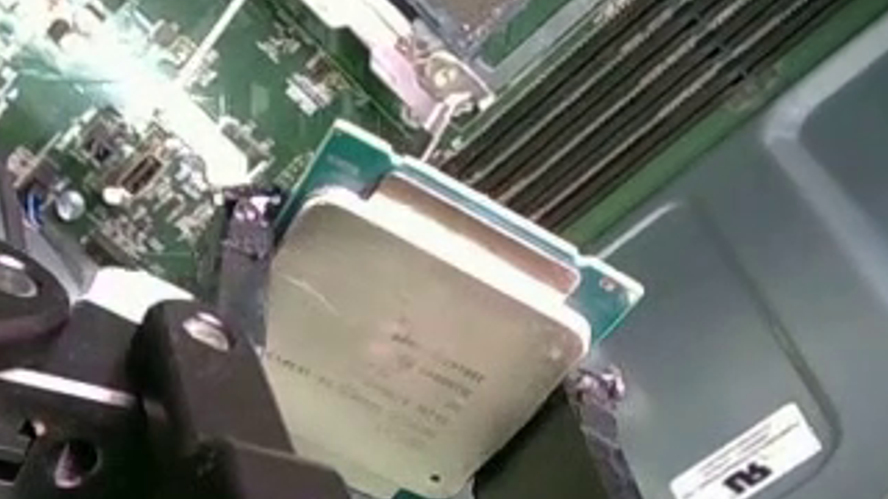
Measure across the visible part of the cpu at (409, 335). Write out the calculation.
True size ≈ 4.2 cm
Edge pixels: (271, 257), (537, 408)
Apparent size = √((537 - 271)² + (408 - 257)²) = 306 px
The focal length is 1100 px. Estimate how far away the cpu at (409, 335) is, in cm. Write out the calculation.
Depth = focal length × true size / apparent size = 1100 × 4.2 / 306 = 15.1 cm
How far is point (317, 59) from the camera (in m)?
0.284
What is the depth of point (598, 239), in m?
0.307
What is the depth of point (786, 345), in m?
0.231
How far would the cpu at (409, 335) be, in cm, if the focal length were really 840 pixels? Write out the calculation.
Depth = focal length × true size / apparent size = 840 × 4.2 / 306 = 11.5 cm
